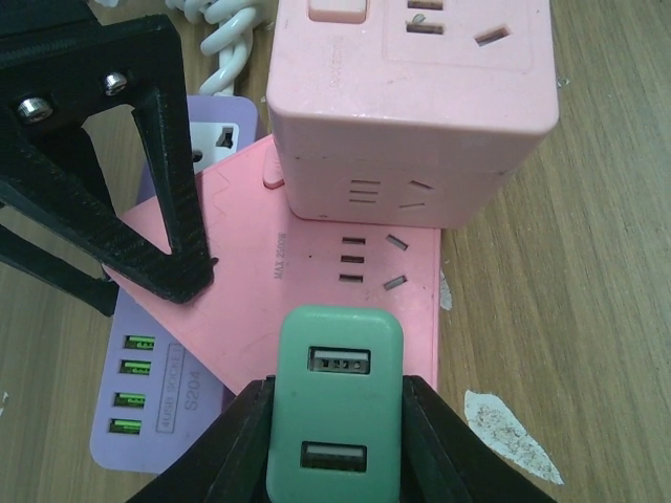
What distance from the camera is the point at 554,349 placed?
13.8 centimetres

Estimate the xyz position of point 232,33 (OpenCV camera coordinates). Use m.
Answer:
(-0.053, -0.116, 0.212)

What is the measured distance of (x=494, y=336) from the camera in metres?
0.15

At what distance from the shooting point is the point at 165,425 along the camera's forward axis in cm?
15.5

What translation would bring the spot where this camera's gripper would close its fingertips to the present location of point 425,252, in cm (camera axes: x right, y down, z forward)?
(2.8, -3.5, 3.5)

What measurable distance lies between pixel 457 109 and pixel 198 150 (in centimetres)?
13.3

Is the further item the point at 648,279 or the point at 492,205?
the point at 492,205

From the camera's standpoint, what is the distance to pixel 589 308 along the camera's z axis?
137 mm

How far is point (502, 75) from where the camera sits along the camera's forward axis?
0.08m

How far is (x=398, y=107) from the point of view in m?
0.08

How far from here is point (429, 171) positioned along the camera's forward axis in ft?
0.31

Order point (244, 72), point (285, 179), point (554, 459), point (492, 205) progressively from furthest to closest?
point (244, 72), point (492, 205), point (554, 459), point (285, 179)

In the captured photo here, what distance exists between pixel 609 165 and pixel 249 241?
13.0 centimetres

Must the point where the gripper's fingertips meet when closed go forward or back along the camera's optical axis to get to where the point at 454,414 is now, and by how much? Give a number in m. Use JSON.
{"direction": "back", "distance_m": 0.023}

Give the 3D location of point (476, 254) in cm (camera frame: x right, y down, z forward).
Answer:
(5.4, -0.1, 15.7)

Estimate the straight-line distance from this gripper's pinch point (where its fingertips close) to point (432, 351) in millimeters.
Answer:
39

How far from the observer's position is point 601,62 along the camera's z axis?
6.10 inches

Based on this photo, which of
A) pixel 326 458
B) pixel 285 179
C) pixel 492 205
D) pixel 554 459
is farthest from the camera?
pixel 492 205

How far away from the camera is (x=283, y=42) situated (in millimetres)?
83

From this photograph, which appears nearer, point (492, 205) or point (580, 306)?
point (580, 306)

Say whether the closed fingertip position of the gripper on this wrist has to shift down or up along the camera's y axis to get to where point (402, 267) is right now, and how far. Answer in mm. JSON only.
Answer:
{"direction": "up", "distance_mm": 30}

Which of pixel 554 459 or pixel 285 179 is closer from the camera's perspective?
pixel 285 179

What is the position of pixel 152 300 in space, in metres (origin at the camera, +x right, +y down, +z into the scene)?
(-0.060, 0.015, 0.136)

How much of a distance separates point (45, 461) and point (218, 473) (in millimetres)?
235

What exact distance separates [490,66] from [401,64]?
0.02 metres

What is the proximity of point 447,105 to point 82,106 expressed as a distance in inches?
3.67

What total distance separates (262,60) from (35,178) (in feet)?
0.55
